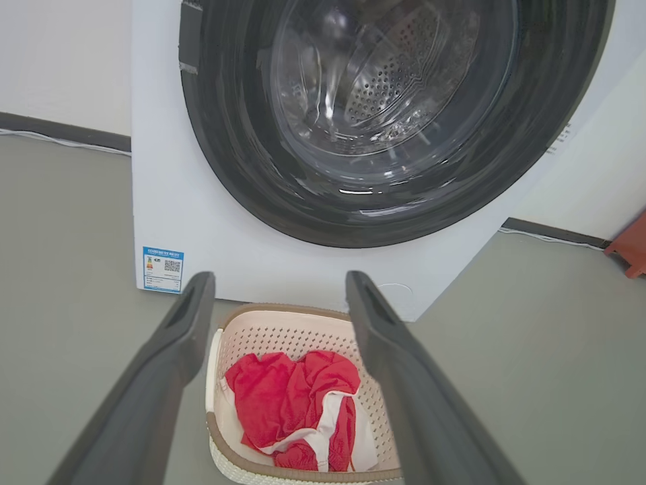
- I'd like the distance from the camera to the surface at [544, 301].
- 1.037m.
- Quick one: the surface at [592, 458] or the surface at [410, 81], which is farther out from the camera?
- The surface at [592, 458].
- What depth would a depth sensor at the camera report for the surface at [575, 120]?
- 0.461m.
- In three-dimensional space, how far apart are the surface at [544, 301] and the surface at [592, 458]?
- 0.447m.
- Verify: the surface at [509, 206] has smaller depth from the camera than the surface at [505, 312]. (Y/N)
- Y.
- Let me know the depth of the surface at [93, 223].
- 0.672m.
